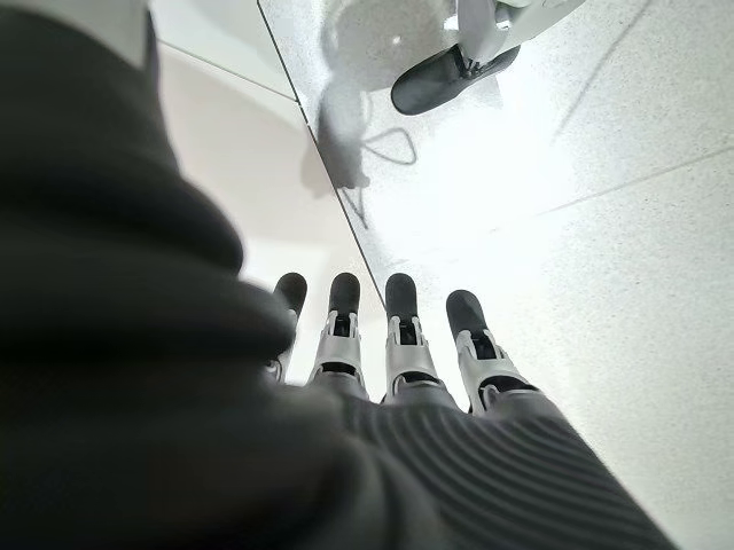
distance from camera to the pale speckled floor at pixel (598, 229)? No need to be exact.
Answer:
52 cm.
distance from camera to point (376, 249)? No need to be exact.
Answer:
61 cm.
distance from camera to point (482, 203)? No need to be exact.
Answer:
55 cm.
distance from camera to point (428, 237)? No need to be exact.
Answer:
58 cm.
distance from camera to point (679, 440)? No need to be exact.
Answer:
57 cm.
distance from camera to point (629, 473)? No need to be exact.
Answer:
61 cm.
